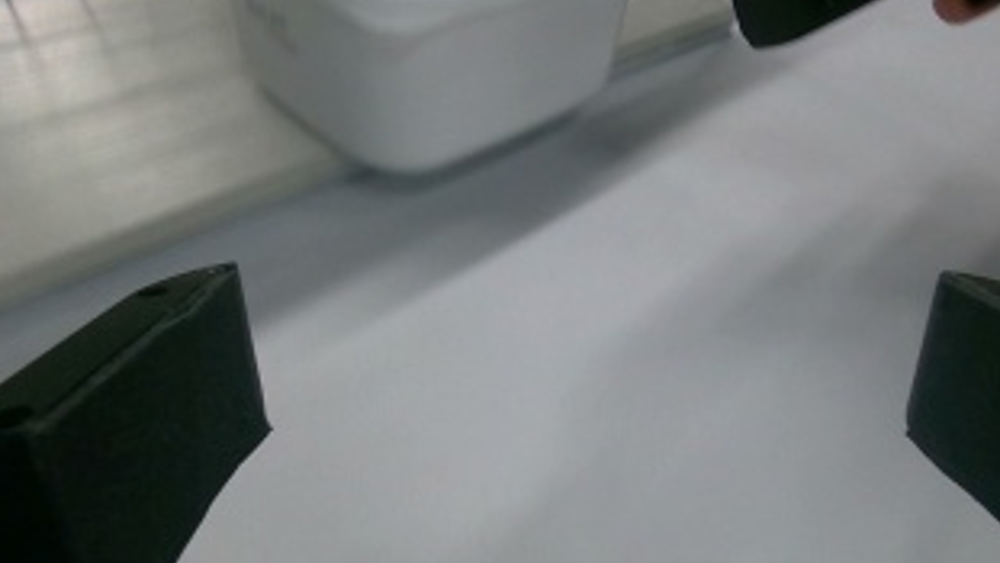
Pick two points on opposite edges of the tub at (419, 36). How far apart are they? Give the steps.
Real size ≈ 13.2 cm
Opposite edges: (239, 49), (615, 49)
Apparent size = 615 − 239 = 376 px
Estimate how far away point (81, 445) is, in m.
0.060
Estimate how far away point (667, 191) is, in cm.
26.6
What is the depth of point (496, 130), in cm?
24.1
